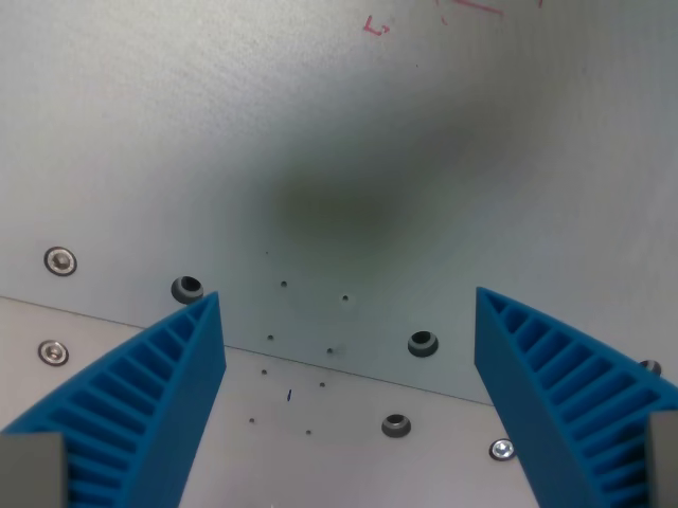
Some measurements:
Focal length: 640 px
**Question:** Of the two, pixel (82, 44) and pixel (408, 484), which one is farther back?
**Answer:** Pixel (408, 484).

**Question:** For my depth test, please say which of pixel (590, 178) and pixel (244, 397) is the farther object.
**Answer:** Pixel (244, 397).

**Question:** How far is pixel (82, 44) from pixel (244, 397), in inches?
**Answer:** About 8.5in.

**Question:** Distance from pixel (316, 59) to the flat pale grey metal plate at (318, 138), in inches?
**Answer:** About 1.5in.

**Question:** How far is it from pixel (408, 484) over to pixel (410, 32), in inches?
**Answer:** About 11.3in.

